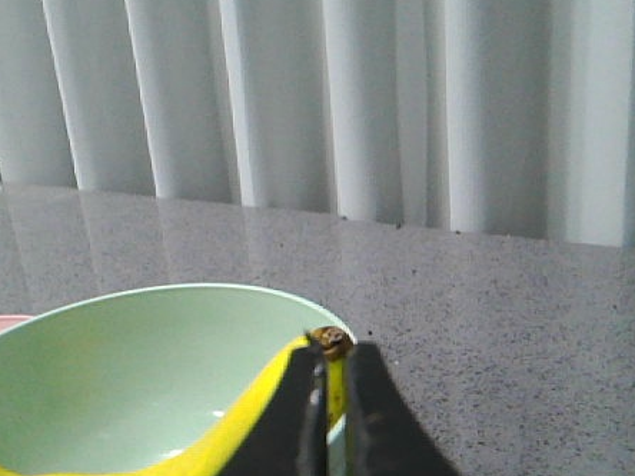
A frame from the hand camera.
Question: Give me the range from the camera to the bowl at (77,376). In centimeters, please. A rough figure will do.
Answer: 37 cm

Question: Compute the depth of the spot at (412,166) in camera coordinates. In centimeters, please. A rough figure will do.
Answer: 75 cm

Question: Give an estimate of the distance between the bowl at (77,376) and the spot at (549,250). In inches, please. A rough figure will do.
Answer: 17 in

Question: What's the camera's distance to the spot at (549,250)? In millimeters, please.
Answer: 645 mm

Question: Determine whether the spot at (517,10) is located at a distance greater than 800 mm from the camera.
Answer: no

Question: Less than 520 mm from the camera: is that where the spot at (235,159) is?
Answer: no

